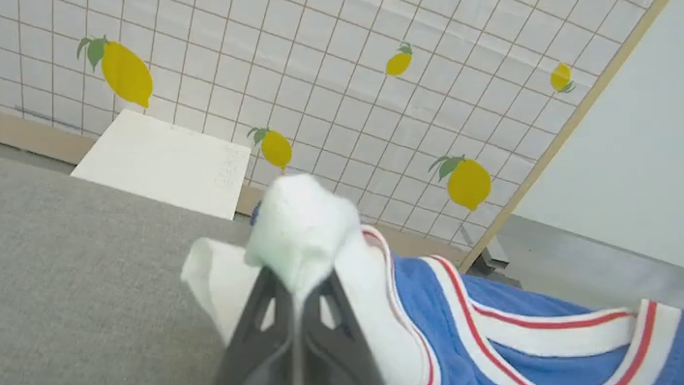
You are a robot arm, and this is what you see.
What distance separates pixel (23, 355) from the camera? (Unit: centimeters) 16.6 centimetres.
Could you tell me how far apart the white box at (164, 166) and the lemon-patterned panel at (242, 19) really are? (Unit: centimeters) 23.6 centimetres.
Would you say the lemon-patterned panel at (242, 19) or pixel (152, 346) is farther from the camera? The lemon-patterned panel at (242, 19).
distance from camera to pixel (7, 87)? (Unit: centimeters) 70.8 centimetres.
